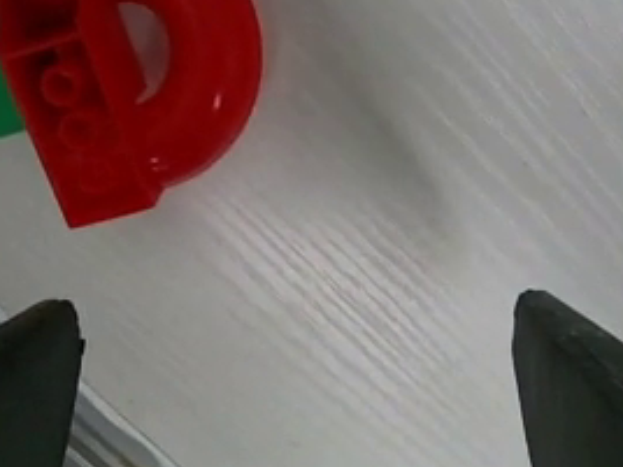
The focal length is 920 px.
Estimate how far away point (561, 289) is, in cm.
17.9
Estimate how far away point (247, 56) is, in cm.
15.2
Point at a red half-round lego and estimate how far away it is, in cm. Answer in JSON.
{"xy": [115, 142], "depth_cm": 15.1}
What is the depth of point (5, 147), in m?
0.173
